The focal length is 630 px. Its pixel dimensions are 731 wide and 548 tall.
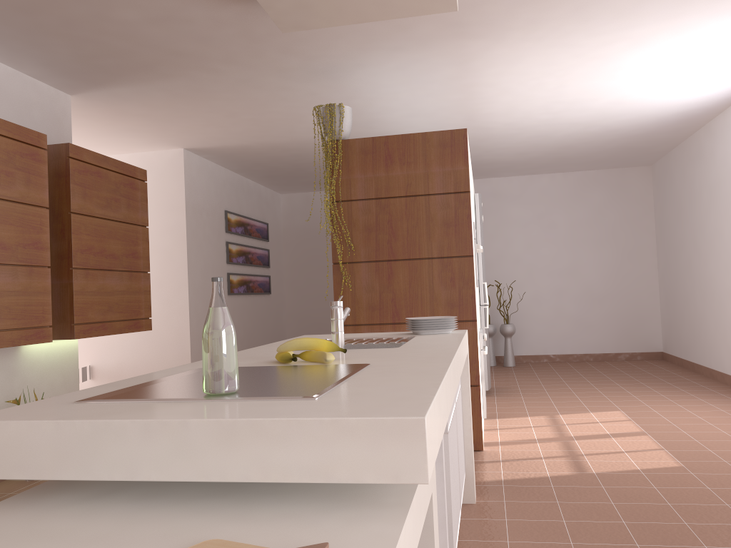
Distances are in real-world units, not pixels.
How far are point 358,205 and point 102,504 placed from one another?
3113 mm

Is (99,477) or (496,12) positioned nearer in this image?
(99,477)

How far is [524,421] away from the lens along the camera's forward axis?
4.70 m

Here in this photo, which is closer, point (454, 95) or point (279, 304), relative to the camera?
point (454, 95)

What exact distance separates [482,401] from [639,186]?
5108 millimetres

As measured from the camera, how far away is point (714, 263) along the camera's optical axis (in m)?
6.12

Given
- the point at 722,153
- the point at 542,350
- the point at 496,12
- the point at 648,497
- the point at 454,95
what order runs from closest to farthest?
the point at 648,497, the point at 496,12, the point at 454,95, the point at 722,153, the point at 542,350

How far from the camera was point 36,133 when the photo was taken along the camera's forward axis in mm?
3579

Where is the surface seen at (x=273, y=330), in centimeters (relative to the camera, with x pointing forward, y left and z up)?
(846, 124, -75)

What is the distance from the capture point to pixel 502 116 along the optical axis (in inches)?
218

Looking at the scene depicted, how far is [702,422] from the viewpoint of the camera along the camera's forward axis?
14.4 feet

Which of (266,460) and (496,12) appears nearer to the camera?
(266,460)

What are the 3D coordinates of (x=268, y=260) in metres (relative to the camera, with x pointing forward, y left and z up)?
(8.40, 1.28, 0.18)

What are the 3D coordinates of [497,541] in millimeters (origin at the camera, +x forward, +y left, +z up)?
(2479, -518, -1047)

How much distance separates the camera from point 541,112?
5.46m

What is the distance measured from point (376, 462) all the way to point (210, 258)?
593 centimetres

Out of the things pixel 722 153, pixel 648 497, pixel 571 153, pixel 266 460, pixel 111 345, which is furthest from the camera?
pixel 571 153

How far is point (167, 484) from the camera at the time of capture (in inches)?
47.1

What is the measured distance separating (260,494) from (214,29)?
3042 millimetres

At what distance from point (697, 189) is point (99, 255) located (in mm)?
5696

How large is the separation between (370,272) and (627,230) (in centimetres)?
539

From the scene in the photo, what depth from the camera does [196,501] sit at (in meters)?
1.08

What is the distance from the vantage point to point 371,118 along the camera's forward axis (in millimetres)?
5404
